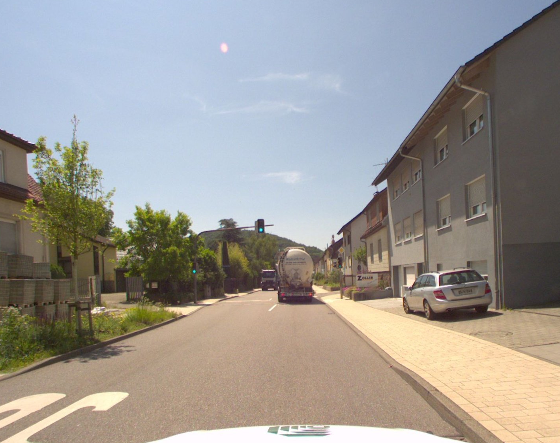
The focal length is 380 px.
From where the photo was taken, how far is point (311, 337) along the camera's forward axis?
989 centimetres

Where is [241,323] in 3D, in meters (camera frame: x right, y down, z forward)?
(-1.42, 3.74, 13.77)

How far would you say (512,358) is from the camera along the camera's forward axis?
5597 mm

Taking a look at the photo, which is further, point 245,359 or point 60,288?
point 60,288

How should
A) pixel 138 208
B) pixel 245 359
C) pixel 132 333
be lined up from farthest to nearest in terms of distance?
1. pixel 138 208
2. pixel 132 333
3. pixel 245 359

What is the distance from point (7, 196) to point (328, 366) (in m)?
15.6

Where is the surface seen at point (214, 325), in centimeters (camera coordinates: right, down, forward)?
(-232, 367, 1332)

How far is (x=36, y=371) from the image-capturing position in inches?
265

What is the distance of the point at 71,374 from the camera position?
6.35 metres

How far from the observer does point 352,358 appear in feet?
23.6

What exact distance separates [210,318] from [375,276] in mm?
13757

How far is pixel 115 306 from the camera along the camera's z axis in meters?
23.3

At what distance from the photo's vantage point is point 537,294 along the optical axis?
432 inches

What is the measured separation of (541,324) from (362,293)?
17684 millimetres

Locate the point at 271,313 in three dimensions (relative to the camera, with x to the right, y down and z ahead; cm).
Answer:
(-39, 440, 1812)

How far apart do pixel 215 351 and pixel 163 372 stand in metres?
1.96

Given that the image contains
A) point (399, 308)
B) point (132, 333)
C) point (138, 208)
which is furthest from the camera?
point (138, 208)

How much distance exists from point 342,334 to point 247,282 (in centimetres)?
5085

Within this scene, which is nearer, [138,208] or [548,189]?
[548,189]

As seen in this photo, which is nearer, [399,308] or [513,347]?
[513,347]

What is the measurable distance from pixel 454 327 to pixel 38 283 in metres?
13.3

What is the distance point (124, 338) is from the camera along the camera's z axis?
10428 millimetres

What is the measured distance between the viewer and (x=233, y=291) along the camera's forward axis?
48972 millimetres
